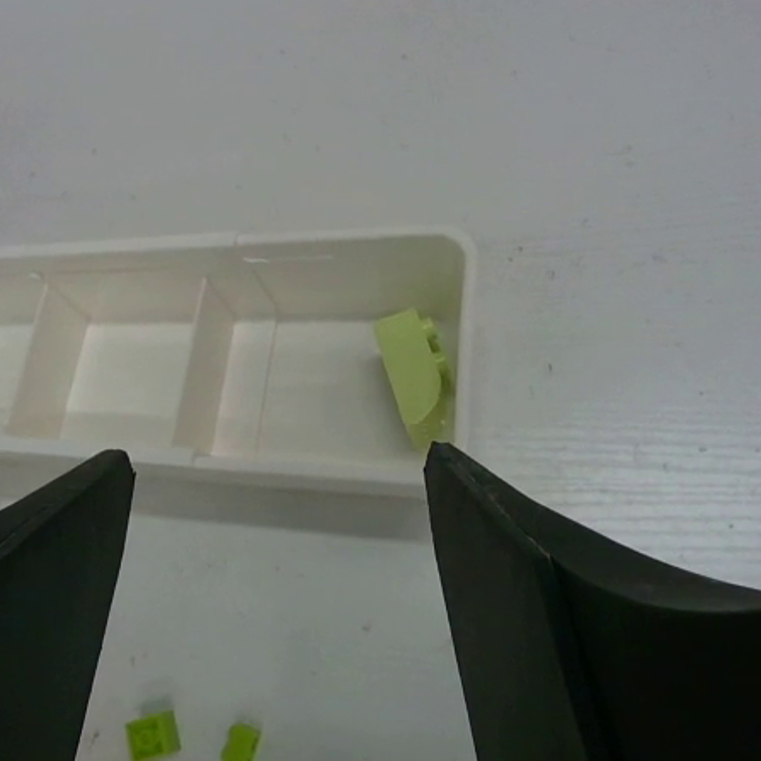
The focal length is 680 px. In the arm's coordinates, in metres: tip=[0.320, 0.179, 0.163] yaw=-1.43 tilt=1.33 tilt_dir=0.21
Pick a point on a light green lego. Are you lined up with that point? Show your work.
Light green lego: at (152, 734)
Going straight down, the gripper lands at: (397, 565)
Error right in the image ≈ -0.102 m
Error up in the image ≈ -0.061 m
Image right, in the arm's axes = (cos(yaw), sin(yaw)) = (cos(-1.43), sin(-1.43)) = (0.140, -0.990)
Image up, in the arm's axes = (-sin(yaw), cos(yaw)) = (0.990, 0.140)
Move = error right · image right + error up · image up = -0.102 · (0.140, -0.990) + (-0.061) · (0.990, 0.140) = (-0.075, 0.092) m
Goal = tip + move = (0.320, 0.179) + (-0.075, 0.092) = (0.245, 0.271) m
Distance to move = √((-0.075)² + 0.092²) = 0.119 m
Lined up (within 0.02 m)? 0.119 ≥ 0.02, so no
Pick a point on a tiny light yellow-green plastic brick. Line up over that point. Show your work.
Tiny light yellow-green plastic brick: at (242, 739)
Going straight down, the gripper lands at: (397, 565)
Error right in the image ≈ -0.066 m
Error up in the image ≈ -0.063 m
Image right, in the arm's axes = (cos(yaw), sin(yaw)) = (cos(-1.43), sin(-1.43)) = (0.140, -0.990)
Image up, in the arm's axes = (-sin(yaw), cos(yaw)) = (0.990, 0.140)
Move = error right · image right + error up · image up = -0.066 · (0.140, -0.990) + (-0.063) · (0.990, 0.140) = (-0.072, 0.057) m
Goal = tip + move = (0.320, 0.179) + (-0.072, 0.057) = (0.248, 0.236) m
Distance to move = √((-0.072)² + 0.057²) = 0.092 m
Lined up before the move (within 0.02 m)? 0.092 ≥ 0.02, so no
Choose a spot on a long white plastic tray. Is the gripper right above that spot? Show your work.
Long white plastic tray: at (217, 356)
Going straight down, the gripper lands at: (397, 565)
Error right in the image ≈ -0.073 m
Error up in the image ≈ 0.095 m
Image right, in the arm's axes = (cos(yaw), sin(yaw)) = (cos(-1.43), sin(-1.43)) = (0.140, -0.990)
Image up, in the arm's axes = (-sin(yaw), cos(yaw)) = (0.990, 0.140)
Move = error right · image right + error up · image up = -0.073 · (0.140, -0.990) + 0.095 · (0.990, 0.140) = (0.084, 0.086) m
Goal = tip + move = (0.320, 0.179) + (0.084, 0.086) = (0.404, 0.265) m
Distance to move = √(0.084² + 0.086²) = 0.120 m
Lined up (within 0.02 m)? 0.120 ≥ 0.02, so no
